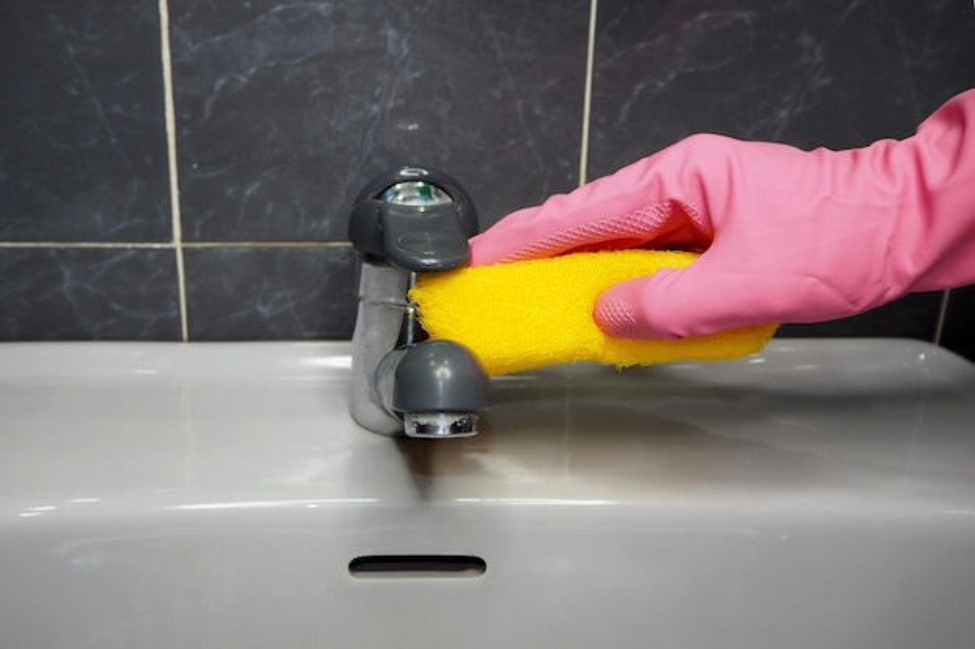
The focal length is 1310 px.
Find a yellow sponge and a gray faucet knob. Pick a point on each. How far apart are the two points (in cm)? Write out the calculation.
Yellow sponge: pixel (559, 312), depth ≈ 49.9 cm
Gray faucet knob: pixel (415, 220), depth ≈ 49.8 cm
Difference across the image ≈ 6.5 cm
Depth difference = 49.9 - 49.8 = 0.1 cm
Distance = sqrt(difference across the image^2 + depth difference^2) = sqrt(6.5^2 + 0.1^2) = 6.5 cm
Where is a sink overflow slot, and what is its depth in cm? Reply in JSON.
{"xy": [416, 567], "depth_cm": 51.5}
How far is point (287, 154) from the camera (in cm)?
59.6
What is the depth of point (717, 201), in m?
0.490
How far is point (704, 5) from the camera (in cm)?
59.6
